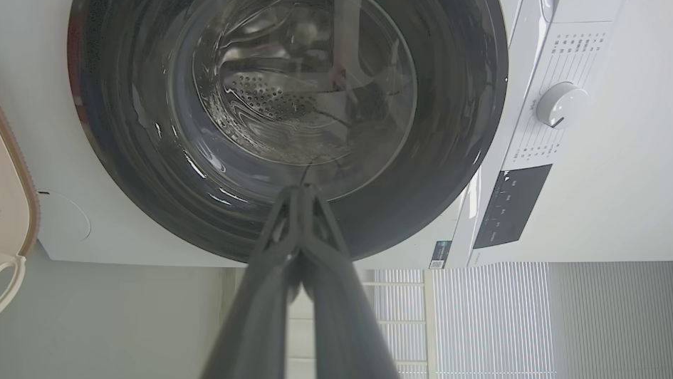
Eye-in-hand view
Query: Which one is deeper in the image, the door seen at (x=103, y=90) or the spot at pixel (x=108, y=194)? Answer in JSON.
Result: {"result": "spot at pixel (x=108, y=194)"}
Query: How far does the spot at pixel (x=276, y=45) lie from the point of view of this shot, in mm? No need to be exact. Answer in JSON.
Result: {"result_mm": 431}
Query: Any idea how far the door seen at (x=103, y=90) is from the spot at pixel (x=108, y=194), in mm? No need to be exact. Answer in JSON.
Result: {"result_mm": 201}
